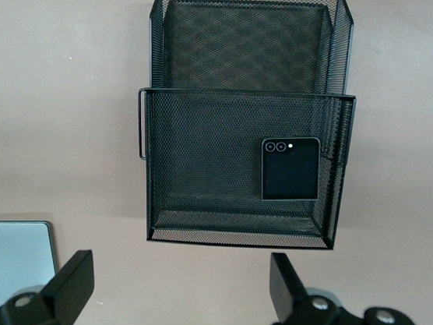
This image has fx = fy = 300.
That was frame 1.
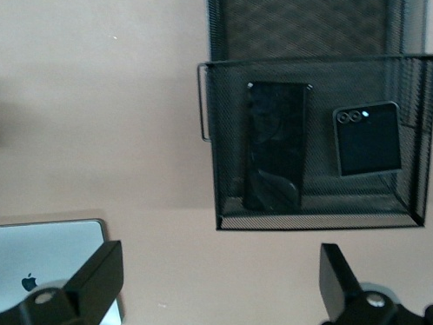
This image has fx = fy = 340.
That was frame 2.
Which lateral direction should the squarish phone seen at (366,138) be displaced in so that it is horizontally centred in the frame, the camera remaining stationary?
left
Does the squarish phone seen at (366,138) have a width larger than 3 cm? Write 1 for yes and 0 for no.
1
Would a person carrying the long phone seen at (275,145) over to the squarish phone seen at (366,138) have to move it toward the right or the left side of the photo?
right
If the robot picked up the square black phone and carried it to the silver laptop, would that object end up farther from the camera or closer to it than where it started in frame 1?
farther
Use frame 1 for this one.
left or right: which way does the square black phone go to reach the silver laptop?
left
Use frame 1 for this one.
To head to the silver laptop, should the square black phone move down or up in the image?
down
